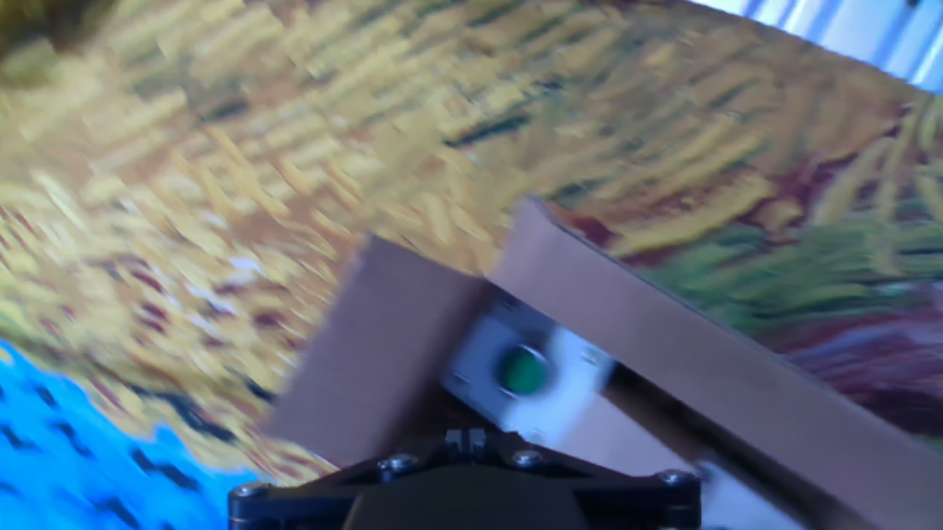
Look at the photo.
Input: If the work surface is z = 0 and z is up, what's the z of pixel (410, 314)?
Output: It's 14.7cm up.
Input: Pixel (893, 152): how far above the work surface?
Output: Its height is 0.0cm.
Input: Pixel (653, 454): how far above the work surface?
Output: Its height is 9.8cm.
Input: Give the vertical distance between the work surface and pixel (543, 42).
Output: It's 0.0cm up.
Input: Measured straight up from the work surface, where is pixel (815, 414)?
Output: Its height is 16.6cm.
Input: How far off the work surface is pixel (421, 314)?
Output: It's 14.5cm up.
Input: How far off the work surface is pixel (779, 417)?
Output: It's 15.8cm up.
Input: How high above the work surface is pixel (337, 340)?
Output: Its height is 15.9cm.
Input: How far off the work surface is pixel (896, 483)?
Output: It's 15.9cm up.
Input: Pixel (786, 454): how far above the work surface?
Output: It's 14.7cm up.
